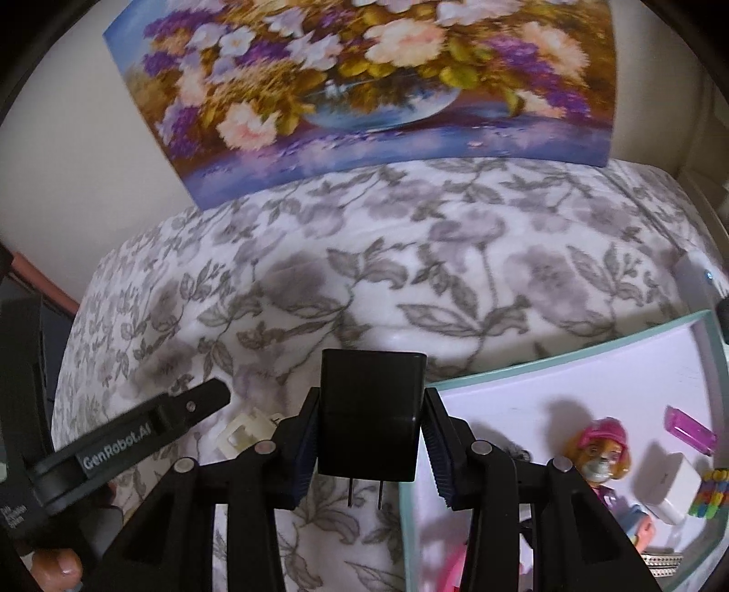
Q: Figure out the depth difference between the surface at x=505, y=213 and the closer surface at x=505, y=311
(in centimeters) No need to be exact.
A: about 3 centimeters
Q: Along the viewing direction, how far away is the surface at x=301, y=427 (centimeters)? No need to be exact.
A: about 9 centimeters
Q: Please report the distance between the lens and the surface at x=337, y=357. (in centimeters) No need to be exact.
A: about 11 centimeters
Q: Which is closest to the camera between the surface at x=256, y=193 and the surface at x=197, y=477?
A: the surface at x=197, y=477
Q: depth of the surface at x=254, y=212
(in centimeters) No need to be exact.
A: about 31 centimeters
